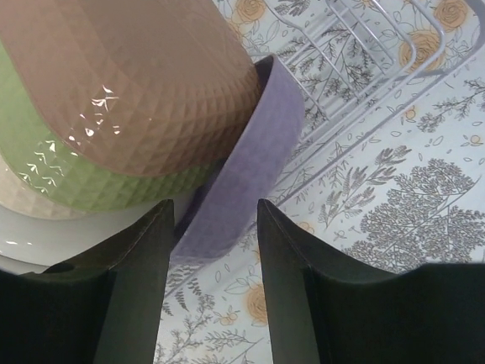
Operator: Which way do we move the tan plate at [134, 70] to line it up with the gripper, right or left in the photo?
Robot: right
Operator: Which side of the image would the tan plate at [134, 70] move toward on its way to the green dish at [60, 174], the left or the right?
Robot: left
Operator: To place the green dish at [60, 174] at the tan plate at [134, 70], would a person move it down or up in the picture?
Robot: up
